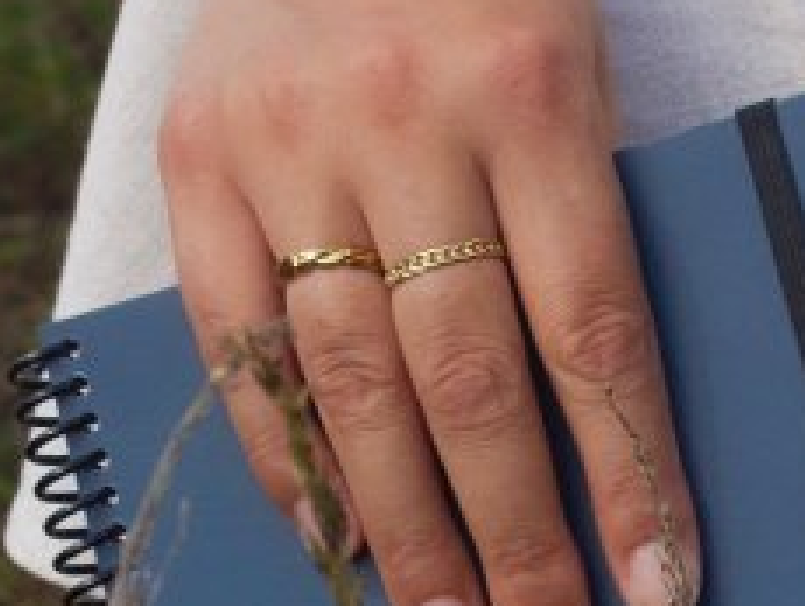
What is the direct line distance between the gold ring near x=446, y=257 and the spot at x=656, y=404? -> 0.041 m
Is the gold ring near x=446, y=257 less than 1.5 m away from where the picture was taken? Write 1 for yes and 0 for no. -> 1
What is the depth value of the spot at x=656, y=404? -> 0.742 m
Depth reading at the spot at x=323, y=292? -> 0.740 m
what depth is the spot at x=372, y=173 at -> 0.733 m
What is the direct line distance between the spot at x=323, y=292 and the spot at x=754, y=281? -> 0.069 m
